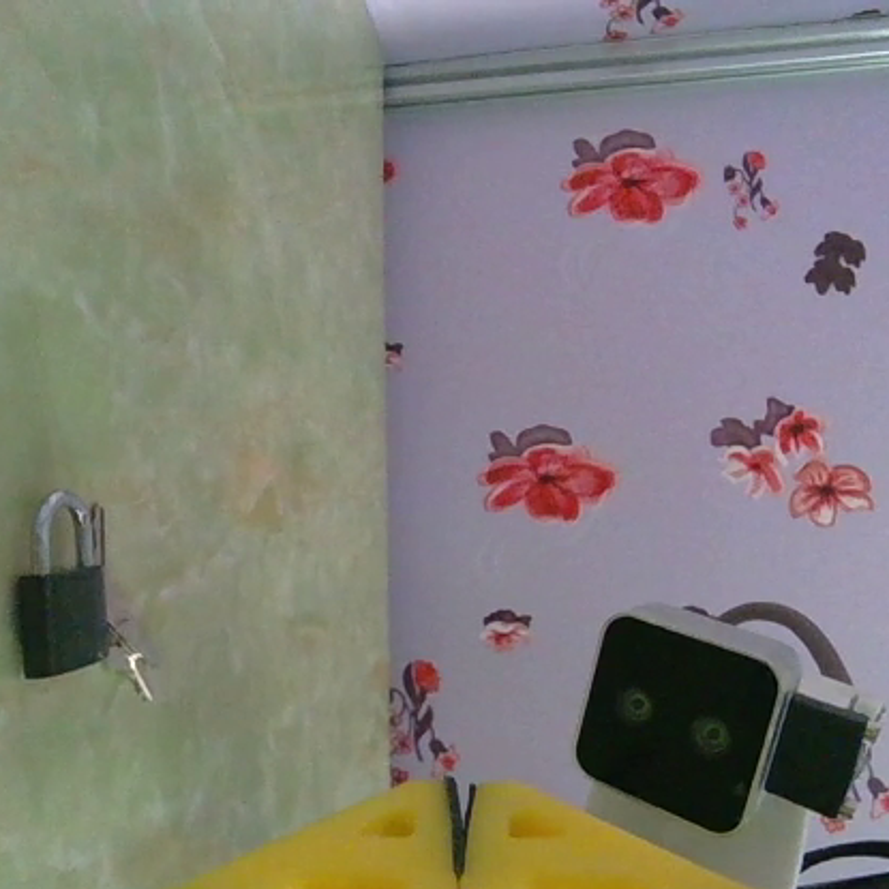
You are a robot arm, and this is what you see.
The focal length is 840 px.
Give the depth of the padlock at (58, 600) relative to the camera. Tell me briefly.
Seen from the camera, the padlock at (58, 600) lies at a depth of 23.1 cm.
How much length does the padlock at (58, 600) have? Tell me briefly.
The longest side of the padlock at (58, 600) is approximately 4.9 cm.
